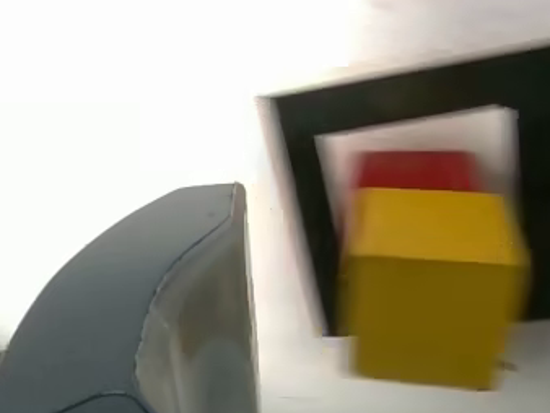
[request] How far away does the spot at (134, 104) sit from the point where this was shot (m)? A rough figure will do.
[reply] 0.24 meters
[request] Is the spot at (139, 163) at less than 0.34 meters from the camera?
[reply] Yes
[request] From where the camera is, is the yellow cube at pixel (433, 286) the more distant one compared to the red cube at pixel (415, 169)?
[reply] No
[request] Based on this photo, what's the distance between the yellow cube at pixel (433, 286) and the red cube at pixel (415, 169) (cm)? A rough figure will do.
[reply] 6 centimeters
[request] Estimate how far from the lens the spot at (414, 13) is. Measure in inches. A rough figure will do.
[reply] 8 inches
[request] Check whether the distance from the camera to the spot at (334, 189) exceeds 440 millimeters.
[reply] No
